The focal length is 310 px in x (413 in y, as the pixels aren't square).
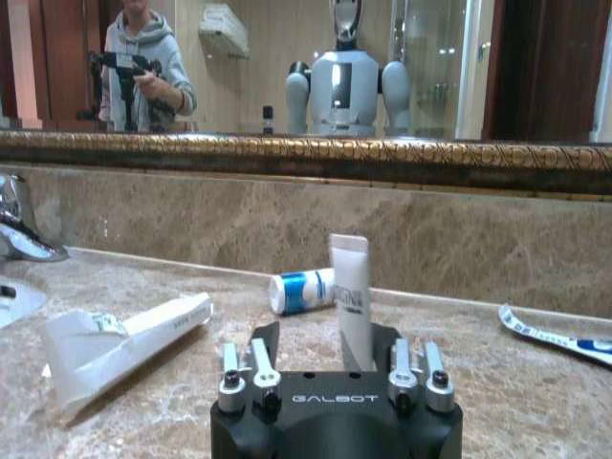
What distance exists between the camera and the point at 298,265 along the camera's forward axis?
0.531 meters

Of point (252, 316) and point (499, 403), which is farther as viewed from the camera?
point (252, 316)

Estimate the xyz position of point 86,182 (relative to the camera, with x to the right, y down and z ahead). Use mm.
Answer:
(-443, -81, 618)

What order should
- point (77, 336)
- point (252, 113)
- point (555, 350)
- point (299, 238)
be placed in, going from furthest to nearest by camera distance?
point (252, 113)
point (299, 238)
point (555, 350)
point (77, 336)

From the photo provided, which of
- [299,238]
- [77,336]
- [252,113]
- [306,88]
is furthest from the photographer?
[252,113]

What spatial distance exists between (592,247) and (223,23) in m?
2.476

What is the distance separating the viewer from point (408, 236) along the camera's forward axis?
484mm

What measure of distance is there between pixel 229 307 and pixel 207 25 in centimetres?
239.0

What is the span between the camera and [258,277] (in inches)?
20.88

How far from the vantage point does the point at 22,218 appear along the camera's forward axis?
57.1 centimetres

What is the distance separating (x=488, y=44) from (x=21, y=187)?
1.915 m

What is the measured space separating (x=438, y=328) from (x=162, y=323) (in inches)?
12.64

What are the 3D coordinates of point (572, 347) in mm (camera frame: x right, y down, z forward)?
(296, 94, 347)

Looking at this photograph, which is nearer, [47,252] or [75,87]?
[47,252]

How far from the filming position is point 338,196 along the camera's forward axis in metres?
0.503

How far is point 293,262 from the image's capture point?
1.746 ft

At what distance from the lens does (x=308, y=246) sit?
52.3 cm

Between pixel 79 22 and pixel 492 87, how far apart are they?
8.149 ft

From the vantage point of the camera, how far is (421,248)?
482 millimetres

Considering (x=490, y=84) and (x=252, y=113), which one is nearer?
(x=490, y=84)

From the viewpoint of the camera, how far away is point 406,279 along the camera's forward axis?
0.492 metres

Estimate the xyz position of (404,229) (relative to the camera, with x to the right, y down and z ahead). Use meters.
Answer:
(0.148, -0.008, 0.485)

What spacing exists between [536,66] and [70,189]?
5.360 ft
